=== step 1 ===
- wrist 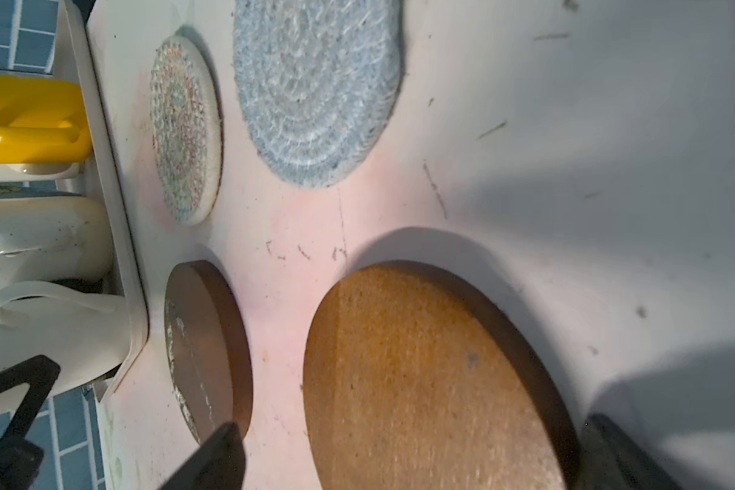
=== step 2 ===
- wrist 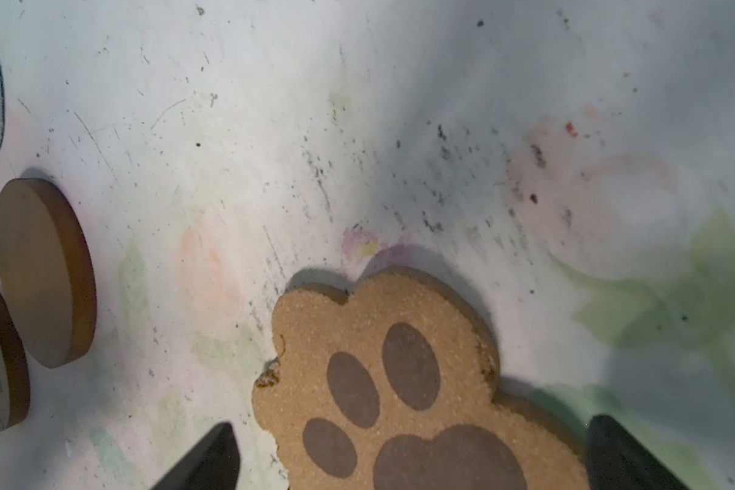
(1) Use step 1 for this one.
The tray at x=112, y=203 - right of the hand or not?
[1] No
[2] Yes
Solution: 1
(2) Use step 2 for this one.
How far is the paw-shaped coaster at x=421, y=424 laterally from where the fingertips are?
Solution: right by 0.005 meters
